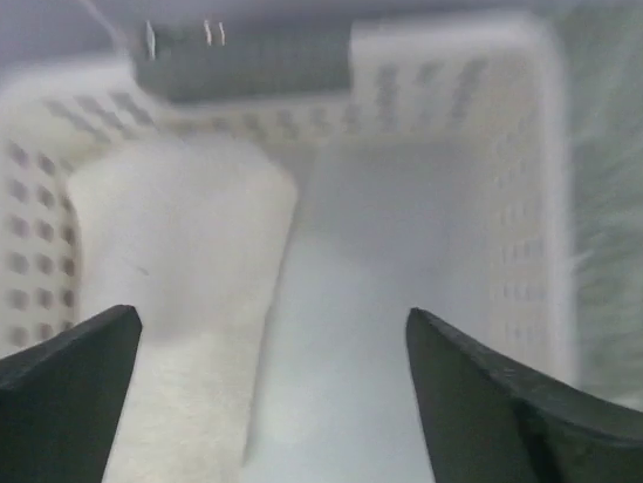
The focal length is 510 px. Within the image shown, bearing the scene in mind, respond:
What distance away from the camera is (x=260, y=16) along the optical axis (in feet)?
0.875

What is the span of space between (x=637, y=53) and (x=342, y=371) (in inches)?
7.85

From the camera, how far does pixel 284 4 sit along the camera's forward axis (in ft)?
0.856

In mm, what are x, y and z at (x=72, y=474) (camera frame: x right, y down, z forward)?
(-53, 49, 101)

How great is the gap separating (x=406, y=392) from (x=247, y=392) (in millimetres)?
76

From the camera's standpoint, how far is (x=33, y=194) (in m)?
0.212

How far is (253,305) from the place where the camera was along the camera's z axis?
226 mm

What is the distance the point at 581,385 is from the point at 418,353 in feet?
0.437

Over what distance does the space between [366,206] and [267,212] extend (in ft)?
0.172

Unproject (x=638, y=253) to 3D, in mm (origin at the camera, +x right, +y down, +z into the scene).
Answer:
(141, 6, 233)

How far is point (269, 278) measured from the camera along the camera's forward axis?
23.5 centimetres

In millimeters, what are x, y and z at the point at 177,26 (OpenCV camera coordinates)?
(-80, -118, 277)

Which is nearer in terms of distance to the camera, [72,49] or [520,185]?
[520,185]

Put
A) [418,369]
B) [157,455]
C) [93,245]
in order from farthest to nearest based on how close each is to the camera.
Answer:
[93,245]
[157,455]
[418,369]

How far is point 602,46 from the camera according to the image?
0.794ft

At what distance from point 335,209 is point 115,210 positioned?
0.337ft

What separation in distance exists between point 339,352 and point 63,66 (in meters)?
0.170

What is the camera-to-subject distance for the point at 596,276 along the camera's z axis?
0.234m

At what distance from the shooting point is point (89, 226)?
0.690 ft

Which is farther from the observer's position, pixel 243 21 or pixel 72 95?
pixel 243 21

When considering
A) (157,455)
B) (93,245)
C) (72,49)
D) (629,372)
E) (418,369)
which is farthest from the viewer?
(72,49)

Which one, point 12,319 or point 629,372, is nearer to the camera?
point 12,319

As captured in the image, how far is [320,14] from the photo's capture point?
0.862ft
